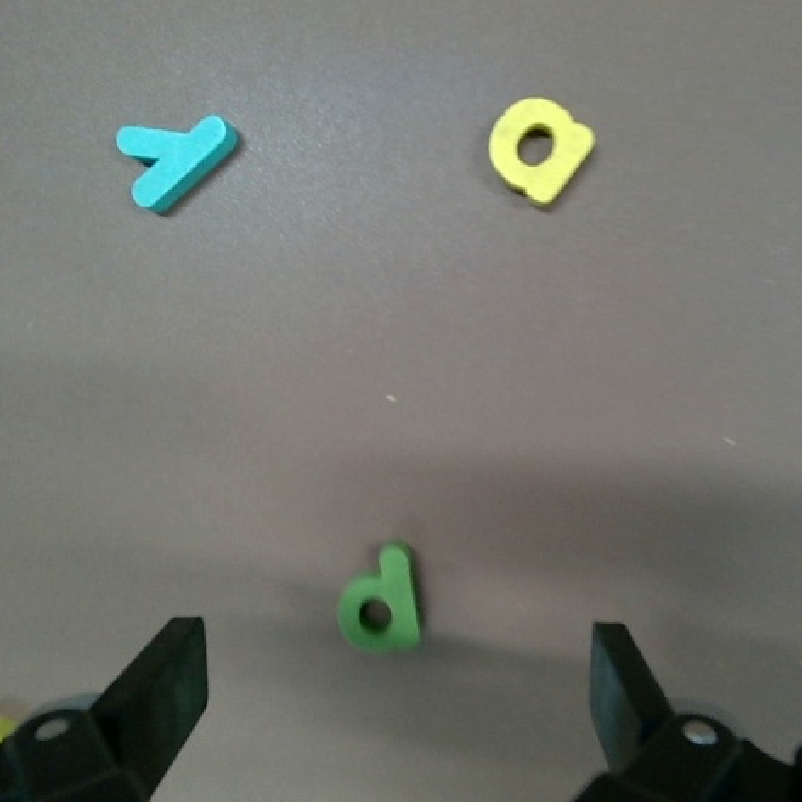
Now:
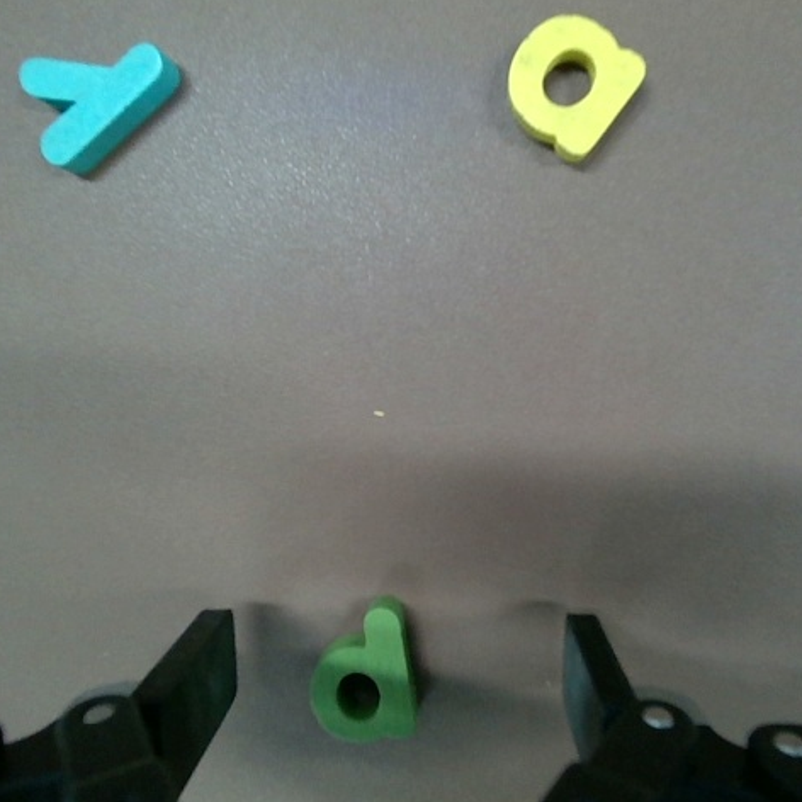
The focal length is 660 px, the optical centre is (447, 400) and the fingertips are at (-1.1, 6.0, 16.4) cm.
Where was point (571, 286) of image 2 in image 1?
[541, 301]
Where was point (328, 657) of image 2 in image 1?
[351, 585]
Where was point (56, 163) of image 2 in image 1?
[143, 206]
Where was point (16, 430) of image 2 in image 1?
[105, 411]
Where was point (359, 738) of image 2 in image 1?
[376, 649]
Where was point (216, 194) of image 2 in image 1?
[265, 228]
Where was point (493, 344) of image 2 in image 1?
[480, 345]
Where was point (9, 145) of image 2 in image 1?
[106, 190]
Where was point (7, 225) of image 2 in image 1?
[101, 251]
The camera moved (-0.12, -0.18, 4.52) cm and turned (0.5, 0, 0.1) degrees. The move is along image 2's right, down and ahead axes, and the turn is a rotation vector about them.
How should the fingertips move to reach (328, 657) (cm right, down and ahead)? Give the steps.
Same point in image 1: (351, 585)
Lens distortion: small
With the camera's turn undone = (351, 585) rotated by (-0.5, 0, -0.1) degrees = (351, 591)
Disparity in y = 591 − 657 = -66 px
Pixels from centre = 591 − 400 = 191 px
Depth = (focal length × move down − pixels from centre × move ahead) / disparity = (660 × (-0.18) − 191 × 4.52) / (-66) = (-118.8 − 863.32) / (-66) = -982.12 / (-66) = 14.9 cm
Right of the camera = (x − centre x) × depth / focal length = (328 − 447) × 14.9 / 660 = -2.7 cm
Down from the camera = (y − centre y) × depth / focal length = (657 − 400) × 14.9 / 660 = 5.8 cm
Offset = (right, down, depth) − fingertips = (-2.7, 5.8, 14.9) − (-1.1, 6.0, 16.4) = (-1.6, -0.2, -1.5) cm
Between the fingers? yes
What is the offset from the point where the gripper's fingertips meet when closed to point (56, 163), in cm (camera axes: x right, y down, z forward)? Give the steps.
Same point in image 1: (143, 206)
Lens distortion: small
With the camera's turn undone = (143, 206) rotated by (-0.5, 0, -0.1) degrees = (143, 213)
Disparity in x = 143 − 56 = 87 px
Pixels from centre = 143 − 447 = -304 px
Depth = (focal length × move right − pixels from centre × move ahead) / disparity = (660 × (-0.12) − (-304) × 4.52) / 87 = (-79.2 − (-1374.08)) / 87 = 1294.88 / 87 = 14.9 cm
Right of the camera ≈ -9.0 cm
Down from the camera ≈ -5.4 cm
Offset = (right, down, depth) − fingertips = (-9.0, -5.4, 14.9) − (-1.1, 6.0, 16.4) = (-7.9, -11.4, -1.5) cm
Between the fingers? no
